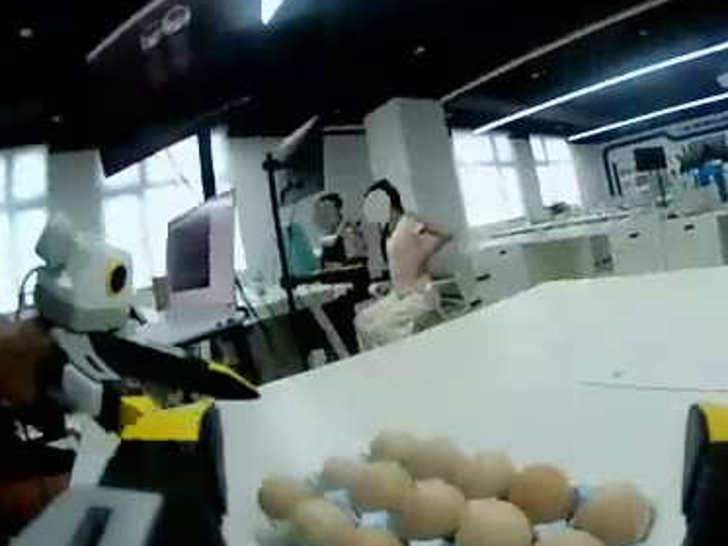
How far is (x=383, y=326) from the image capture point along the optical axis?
7.345ft

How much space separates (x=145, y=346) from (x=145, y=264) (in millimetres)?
4215

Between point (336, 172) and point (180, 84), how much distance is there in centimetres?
435.8

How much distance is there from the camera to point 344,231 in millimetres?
2950

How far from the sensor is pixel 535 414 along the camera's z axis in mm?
383

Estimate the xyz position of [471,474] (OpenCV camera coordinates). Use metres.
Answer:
(0.063, 0.135, 0.240)

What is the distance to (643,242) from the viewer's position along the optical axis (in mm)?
2132

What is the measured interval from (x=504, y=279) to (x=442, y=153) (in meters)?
1.969

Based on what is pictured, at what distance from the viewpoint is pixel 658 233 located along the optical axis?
2.022 m

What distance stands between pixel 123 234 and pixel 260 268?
5.269 feet

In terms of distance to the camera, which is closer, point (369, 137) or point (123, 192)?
point (123, 192)

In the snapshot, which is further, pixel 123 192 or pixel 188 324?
pixel 123 192

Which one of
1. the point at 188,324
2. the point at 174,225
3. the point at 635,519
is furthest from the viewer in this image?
the point at 174,225

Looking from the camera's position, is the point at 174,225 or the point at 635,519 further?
the point at 174,225

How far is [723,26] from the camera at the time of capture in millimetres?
2459

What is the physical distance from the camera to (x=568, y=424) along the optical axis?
0.338 meters

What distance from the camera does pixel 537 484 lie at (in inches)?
7.97

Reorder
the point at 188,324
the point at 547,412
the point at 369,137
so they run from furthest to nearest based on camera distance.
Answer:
the point at 369,137, the point at 188,324, the point at 547,412

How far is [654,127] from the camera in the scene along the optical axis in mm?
4703

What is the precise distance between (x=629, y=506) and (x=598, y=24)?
4106 millimetres

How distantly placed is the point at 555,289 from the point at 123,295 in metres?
0.958

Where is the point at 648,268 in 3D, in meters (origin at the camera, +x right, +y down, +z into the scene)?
(1.759, 0.015, 2.116)

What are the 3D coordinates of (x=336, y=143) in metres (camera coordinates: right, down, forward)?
(-0.384, -1.628, 5.042)
